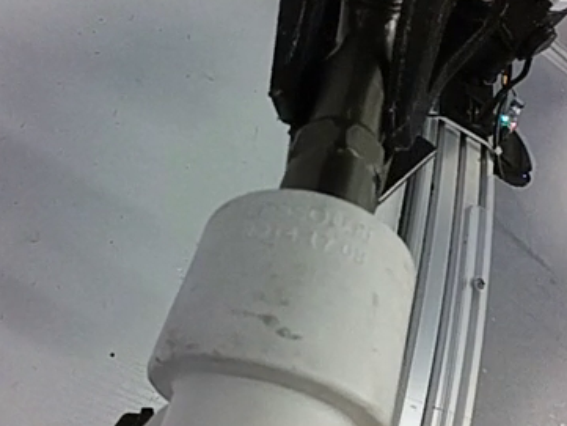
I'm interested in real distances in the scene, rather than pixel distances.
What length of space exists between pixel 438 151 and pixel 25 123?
0.385 m

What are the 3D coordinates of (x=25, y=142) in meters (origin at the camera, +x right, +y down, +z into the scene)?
(-0.185, -0.048, 0.351)

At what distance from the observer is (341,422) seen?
65 millimetres

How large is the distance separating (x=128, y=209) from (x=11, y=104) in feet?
0.397

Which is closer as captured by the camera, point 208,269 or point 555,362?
point 208,269

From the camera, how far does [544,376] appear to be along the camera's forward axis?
18.24 inches

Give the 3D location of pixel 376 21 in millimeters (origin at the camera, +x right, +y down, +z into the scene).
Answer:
(24, -48, 128)

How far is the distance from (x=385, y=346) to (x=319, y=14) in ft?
0.299

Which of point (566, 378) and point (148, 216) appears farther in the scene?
point (566, 378)

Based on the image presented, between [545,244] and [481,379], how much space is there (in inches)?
7.64

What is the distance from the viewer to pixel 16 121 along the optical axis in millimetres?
353

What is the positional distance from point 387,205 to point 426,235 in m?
0.045

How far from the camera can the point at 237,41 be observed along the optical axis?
0.482 meters

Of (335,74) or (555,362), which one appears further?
(555,362)

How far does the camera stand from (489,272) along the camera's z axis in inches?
19.14

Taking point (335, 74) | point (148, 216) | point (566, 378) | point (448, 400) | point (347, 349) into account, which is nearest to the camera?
point (347, 349)

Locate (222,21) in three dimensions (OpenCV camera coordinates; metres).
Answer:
(-0.058, -0.182, 0.485)

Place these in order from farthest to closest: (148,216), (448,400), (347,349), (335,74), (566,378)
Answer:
(566,378), (448,400), (148,216), (335,74), (347,349)

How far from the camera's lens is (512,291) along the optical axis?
48.9 cm

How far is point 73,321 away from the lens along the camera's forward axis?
0.318 metres

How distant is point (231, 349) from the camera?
6.2 cm

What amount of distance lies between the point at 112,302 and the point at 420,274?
255mm

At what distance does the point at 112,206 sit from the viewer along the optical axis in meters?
0.362
